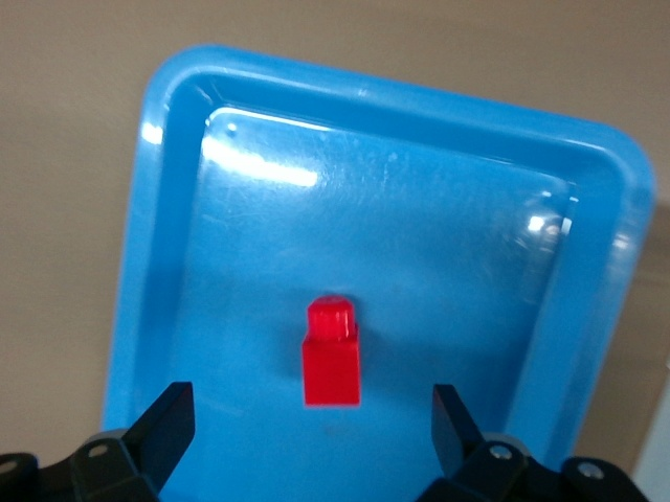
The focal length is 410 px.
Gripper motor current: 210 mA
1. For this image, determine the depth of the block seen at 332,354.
22.1 centimeters.
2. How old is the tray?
I can't tell the tray's age from a photo.
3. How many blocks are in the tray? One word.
One
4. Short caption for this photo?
Toy block in a blue tray
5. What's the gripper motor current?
The gripper motor current is 210 mA.
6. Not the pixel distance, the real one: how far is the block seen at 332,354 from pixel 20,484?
14.5 centimeters.
